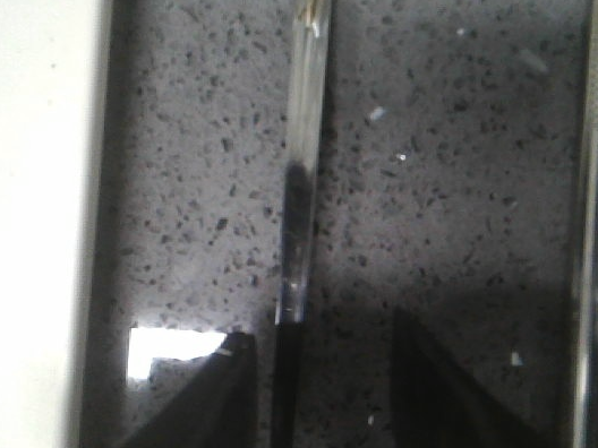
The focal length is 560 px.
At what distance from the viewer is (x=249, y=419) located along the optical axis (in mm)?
119

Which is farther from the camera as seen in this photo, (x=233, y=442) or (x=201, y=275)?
(x=201, y=275)

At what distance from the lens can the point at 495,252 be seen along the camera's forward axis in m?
0.128

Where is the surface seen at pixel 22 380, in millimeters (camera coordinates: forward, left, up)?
(137, 66, -37)

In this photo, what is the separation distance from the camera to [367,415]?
13.0cm

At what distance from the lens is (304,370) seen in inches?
5.18

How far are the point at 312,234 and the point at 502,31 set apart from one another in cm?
6.5

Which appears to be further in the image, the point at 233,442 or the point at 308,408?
the point at 308,408

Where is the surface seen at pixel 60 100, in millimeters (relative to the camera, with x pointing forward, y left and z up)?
(137, 57, 30)

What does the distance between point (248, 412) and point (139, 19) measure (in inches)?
3.76

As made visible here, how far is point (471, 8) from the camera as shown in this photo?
0.130 m

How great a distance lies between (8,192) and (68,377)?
47mm

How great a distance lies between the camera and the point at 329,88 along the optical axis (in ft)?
0.436

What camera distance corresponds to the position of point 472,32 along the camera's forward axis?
130mm

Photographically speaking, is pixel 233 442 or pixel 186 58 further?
pixel 186 58

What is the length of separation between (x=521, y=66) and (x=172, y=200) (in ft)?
0.289

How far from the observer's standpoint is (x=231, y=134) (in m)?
0.135

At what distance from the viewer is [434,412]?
91mm

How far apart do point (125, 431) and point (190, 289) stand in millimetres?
37

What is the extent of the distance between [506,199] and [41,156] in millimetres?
111

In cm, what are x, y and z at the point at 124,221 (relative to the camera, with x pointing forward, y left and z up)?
(13.7, 4.2, 0.1)
